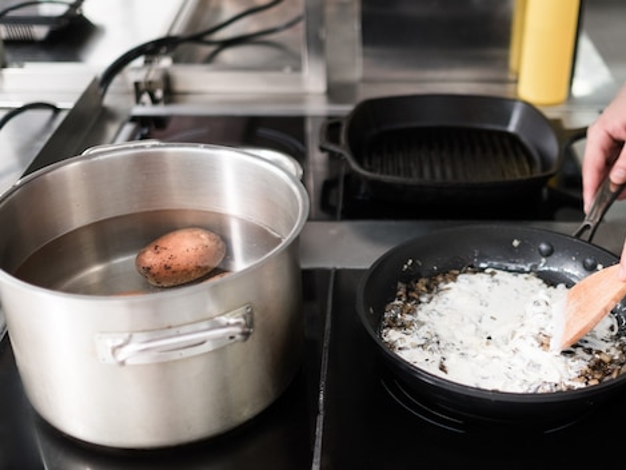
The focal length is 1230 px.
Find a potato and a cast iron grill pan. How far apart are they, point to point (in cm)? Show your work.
Potato: pixel (180, 257), depth: about 112.0 cm
Cast iron grill pan: pixel (449, 148), depth: about 150.9 cm
Gap in the image plane: about 28.3 cm
Depth gap = 150.9 - 112.0 = 38.9 cm
Distance = sqrt(gap in the image plane^2 + depth gap^2) = sqrt(28.3^2 + 38.9^2) = 48.1 cm
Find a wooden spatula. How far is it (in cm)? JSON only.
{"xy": [615, 290], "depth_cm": 110.0}
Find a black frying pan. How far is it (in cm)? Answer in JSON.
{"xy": [506, 257], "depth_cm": 125.5}
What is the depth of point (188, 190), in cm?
114.7
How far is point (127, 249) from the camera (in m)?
1.151
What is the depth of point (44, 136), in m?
1.363
